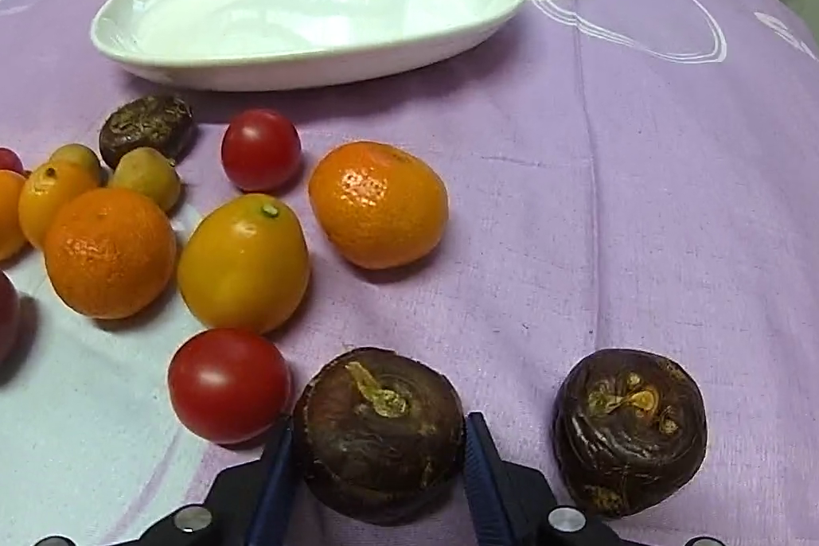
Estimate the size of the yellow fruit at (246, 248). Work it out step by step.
True span ≈ 3.5 cm
Opposite edges: (236, 327), (254, 194)
Apparent span = √((254 - 236)² + (327 - 194)²) = 134 px
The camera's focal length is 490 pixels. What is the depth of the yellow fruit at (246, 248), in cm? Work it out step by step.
Depth = focal length × true span / apparent span = 490 × 3.5 / 134 = 12.8 cm
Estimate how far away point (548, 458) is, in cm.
12.0
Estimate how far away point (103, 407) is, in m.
0.129
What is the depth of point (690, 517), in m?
0.104
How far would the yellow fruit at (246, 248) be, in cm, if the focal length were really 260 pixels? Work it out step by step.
Depth = focal length × true span / apparent span = 260 × 3.5 / 134 = 6.8 cm
